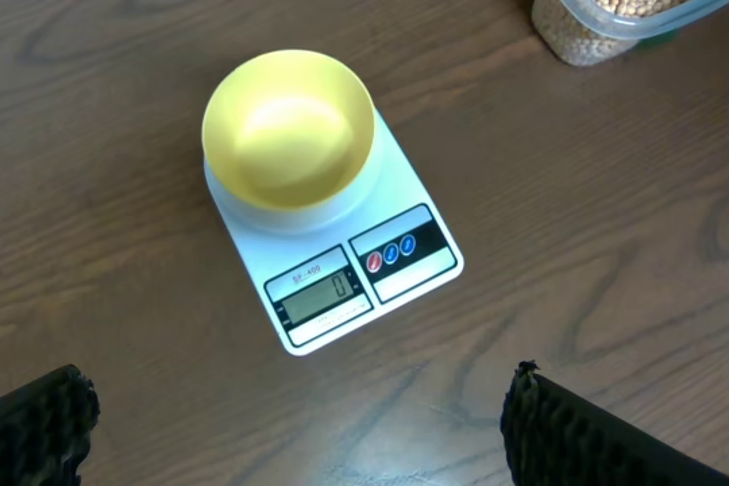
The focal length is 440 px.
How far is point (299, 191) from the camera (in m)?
0.321
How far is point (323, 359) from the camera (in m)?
0.338
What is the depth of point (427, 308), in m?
0.341
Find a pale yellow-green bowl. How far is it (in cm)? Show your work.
Position in the image: (289, 116)
Edge pixels: (203, 130), (373, 130)
Apparent span = 373 - 203 = 170 px
Actual span ≈ 11.7 cm
Distance = focal length × actual span / apparent span = 440 × 11.7 / 170 = 30.3 cm
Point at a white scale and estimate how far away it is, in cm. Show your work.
Position in the image: (343, 263)
Edge pixels: (244, 265), (418, 178)
Apparent span = √((418 - 244)² + (265 - 178)²) = 195 px
Actual span ≈ 15.1 cm
Distance = focal length × actual span / apparent span = 440 × 15.1 / 195 = 34.1 cm
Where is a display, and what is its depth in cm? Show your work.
Position in the image: (331, 290)
Edge pixels: (287, 312), (347, 282)
Apparent span = √((347 - 287)² + (312 - 282)²) = 67 px
Actual span ≈ 5.1 cm
Distance = focal length × actual span / apparent span = 440 × 5.1 / 67 = 33.5 cm
